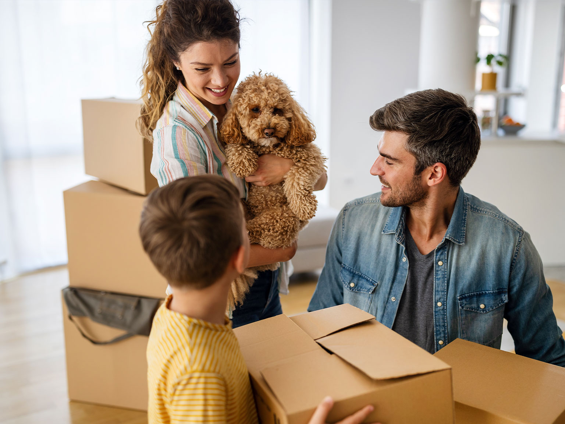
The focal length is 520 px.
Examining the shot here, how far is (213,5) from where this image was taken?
132cm

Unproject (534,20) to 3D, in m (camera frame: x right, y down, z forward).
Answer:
(2.67, -2.03, 5.44)

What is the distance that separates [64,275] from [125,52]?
173 centimetres

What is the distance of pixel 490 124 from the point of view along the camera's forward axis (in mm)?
4151

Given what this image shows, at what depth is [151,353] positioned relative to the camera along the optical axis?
3.02 ft

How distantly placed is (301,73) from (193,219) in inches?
164

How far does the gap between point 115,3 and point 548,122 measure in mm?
4592

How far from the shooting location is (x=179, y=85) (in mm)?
1416

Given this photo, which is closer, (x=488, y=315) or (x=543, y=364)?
(x=543, y=364)

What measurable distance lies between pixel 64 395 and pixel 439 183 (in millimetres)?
1972

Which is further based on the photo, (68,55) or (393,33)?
(393,33)

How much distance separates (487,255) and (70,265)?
1661 millimetres

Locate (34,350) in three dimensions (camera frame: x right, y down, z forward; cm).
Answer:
(-132, 73, 285)

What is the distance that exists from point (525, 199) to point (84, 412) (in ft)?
10.4

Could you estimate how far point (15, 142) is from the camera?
3870mm

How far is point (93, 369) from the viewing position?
233 cm

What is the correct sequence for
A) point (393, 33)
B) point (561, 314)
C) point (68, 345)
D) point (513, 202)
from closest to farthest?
point (68, 345)
point (561, 314)
point (513, 202)
point (393, 33)

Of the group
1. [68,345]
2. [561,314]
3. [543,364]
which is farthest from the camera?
[561,314]

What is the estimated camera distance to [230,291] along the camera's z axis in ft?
4.75

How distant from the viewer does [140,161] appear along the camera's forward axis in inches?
78.5

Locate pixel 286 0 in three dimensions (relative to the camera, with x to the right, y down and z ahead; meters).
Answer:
(0.04, -1.82, 4.54)

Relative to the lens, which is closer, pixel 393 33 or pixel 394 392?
pixel 394 392

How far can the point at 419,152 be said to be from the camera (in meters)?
1.43
